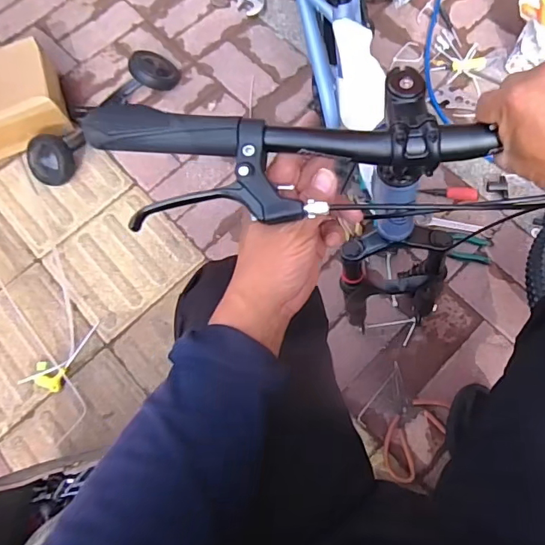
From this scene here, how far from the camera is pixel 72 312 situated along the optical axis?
1045 mm

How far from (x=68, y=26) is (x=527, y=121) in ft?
4.465

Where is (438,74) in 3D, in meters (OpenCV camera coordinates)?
(0.405, -0.483, 1.060)

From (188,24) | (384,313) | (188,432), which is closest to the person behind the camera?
(188,432)

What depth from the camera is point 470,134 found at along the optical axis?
356 millimetres

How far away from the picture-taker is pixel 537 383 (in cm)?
43.5

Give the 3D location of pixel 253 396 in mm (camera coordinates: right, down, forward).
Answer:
(-11, 95, 381)

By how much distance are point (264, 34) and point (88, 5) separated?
1.664 ft

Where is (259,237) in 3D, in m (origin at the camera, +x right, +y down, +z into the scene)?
(-0.006, -0.029, 0.376)

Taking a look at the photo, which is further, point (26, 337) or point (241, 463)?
point (26, 337)

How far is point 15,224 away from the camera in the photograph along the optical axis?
1.153 metres

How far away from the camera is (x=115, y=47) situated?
126.7 cm

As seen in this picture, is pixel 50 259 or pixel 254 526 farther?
pixel 50 259

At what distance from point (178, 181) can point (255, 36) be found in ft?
1.425

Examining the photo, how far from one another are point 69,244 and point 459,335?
0.843m

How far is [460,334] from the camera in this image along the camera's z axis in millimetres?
861

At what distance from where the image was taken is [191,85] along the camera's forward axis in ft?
3.858

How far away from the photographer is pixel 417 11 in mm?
1115

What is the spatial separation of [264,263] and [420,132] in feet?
0.535

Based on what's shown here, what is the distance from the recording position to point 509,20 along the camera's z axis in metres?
1.058

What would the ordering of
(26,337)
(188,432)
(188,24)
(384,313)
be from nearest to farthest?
1. (188,432)
2. (384,313)
3. (26,337)
4. (188,24)

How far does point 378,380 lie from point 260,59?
2.692ft

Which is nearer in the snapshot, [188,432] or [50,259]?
[188,432]
